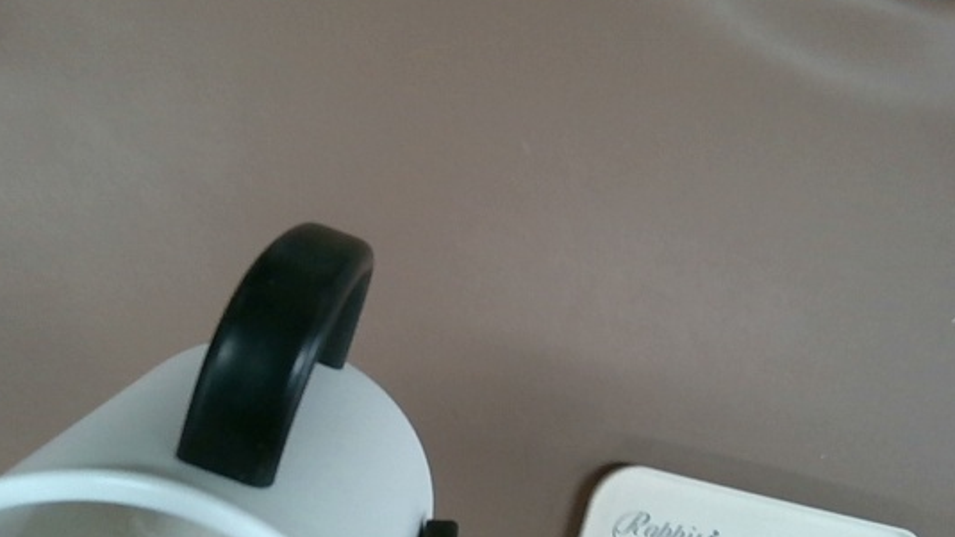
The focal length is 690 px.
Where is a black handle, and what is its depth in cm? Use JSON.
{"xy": [291, 316], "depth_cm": 10.5}
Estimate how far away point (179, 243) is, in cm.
43.2
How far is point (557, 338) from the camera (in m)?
0.49
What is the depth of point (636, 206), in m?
0.50
